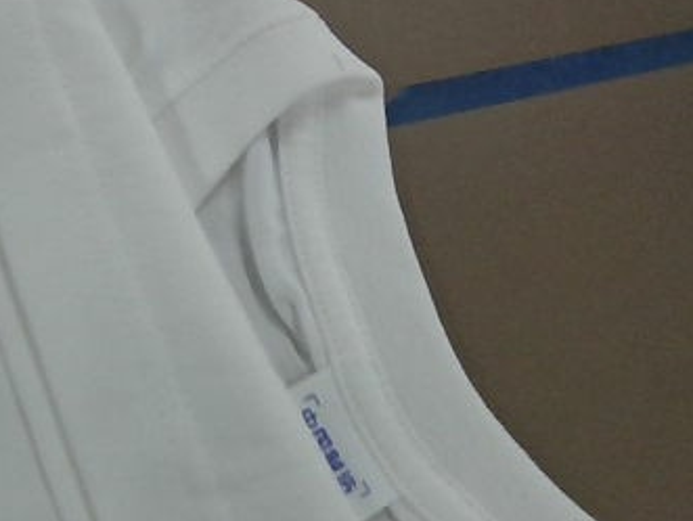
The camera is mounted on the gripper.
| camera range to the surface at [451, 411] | 21.3 centimeters |
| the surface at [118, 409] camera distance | 18.9 centimeters |
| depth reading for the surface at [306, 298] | 21.1 centimeters |
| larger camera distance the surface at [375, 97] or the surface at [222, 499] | the surface at [375, 97] |
